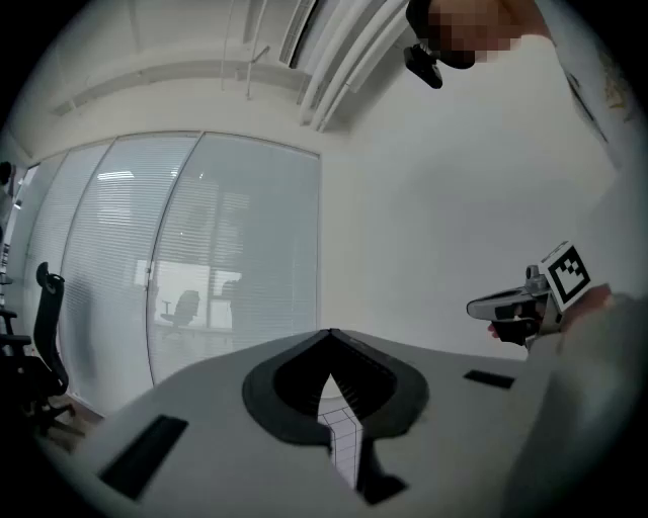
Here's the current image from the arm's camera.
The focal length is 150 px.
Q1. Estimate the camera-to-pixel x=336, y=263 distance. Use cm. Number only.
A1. 106.5

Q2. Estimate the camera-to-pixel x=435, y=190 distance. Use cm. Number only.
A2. 62.5

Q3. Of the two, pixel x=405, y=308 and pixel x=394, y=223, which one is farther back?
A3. pixel x=394, y=223

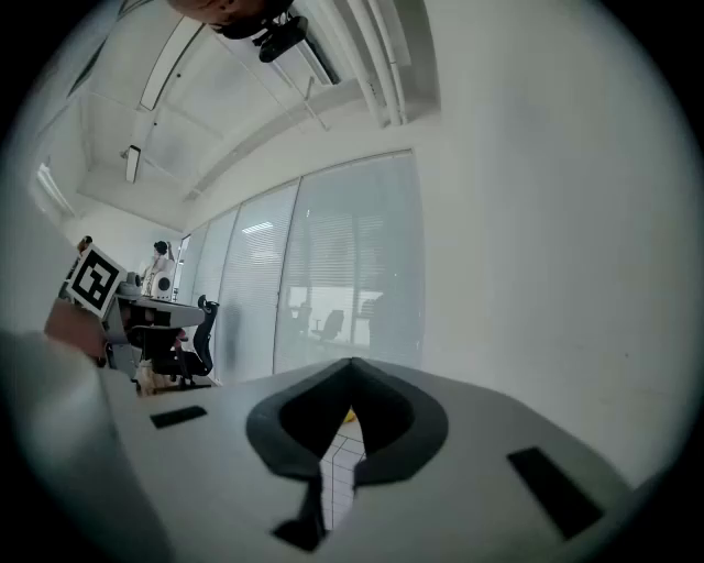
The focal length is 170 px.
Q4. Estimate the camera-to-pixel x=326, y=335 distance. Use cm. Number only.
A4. 103.9

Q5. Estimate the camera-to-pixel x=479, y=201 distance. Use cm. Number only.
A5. 80.1

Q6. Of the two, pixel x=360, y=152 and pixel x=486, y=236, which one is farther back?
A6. pixel x=360, y=152

